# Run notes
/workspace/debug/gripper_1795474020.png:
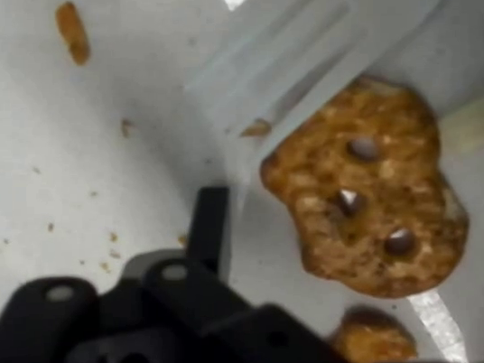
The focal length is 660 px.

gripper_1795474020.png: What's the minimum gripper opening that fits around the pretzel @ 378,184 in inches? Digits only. 1.5
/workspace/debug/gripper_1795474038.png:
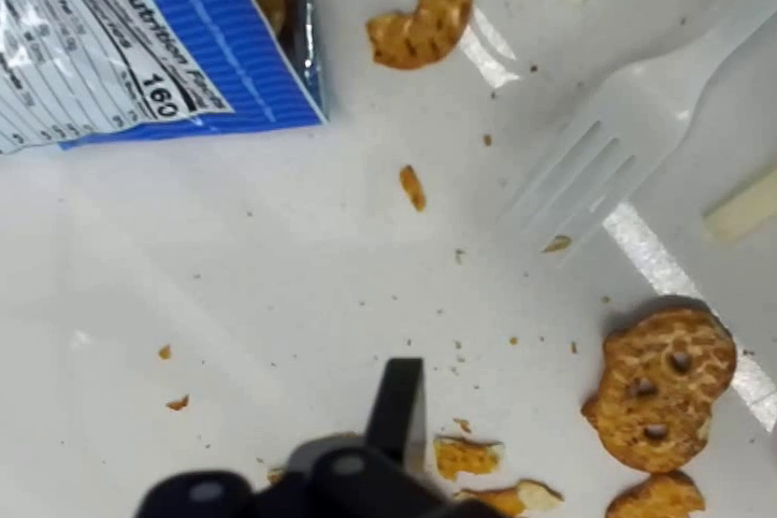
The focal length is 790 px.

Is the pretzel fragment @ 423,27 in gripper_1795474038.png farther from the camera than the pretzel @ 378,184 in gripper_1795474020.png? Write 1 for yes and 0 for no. 1
